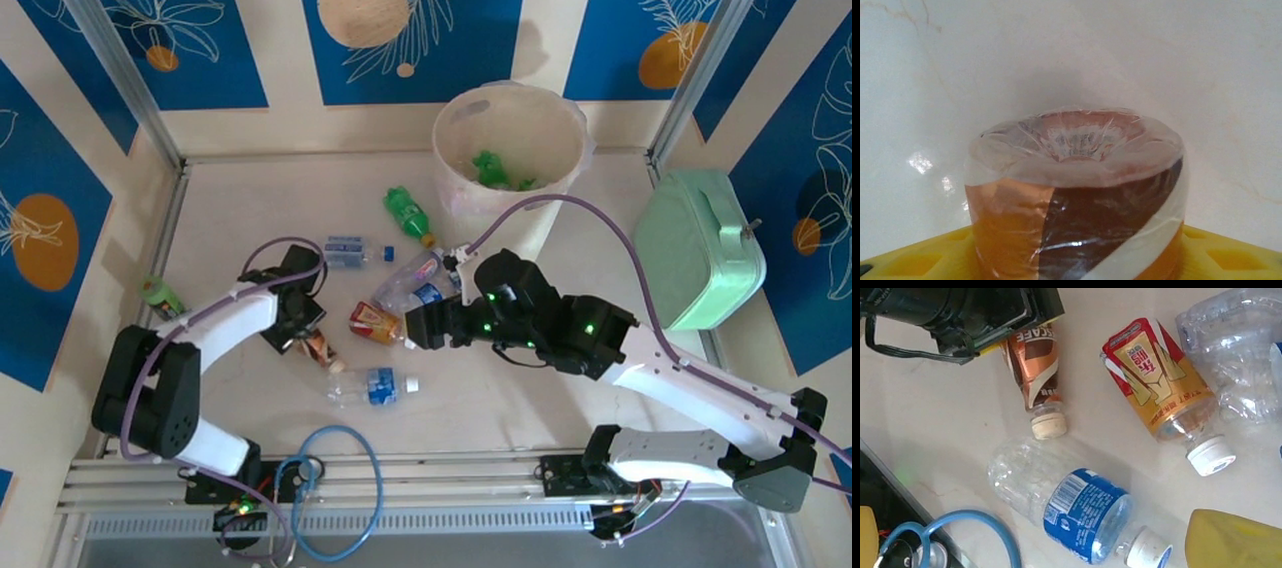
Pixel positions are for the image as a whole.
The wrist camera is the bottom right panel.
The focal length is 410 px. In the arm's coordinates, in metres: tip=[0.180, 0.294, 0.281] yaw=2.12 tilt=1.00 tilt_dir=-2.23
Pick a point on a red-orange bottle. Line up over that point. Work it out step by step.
Red-orange bottle: at (1154, 386)
Where the gripper would land: (1197, 559)
Gap right in the picture: about -0.004 m
Gap up in the picture: about 0.122 m
Picture right, in the arm's axes = (cos(yaw), sin(yaw)) = (cos(2.12), sin(2.12)) = (-0.522, 0.853)
Picture up, in the arm's axes = (-sin(yaw), cos(yaw)) = (-0.853, -0.522)
Move = gap right * picture right + gap up * picture up = -0.004 * (-0.522, 0.853) + 0.122 * (-0.853, -0.522) = (-0.102, -0.067) m
Goal = tip + move = (0.180, 0.294) + (-0.102, -0.067) = (0.078, 0.227) m
Length of the move = sqrt((-0.102)^2 + (-0.067)^2) = 0.122 m
Lined up already (within 0.02 m)? 0.122 >= 0.02, so no
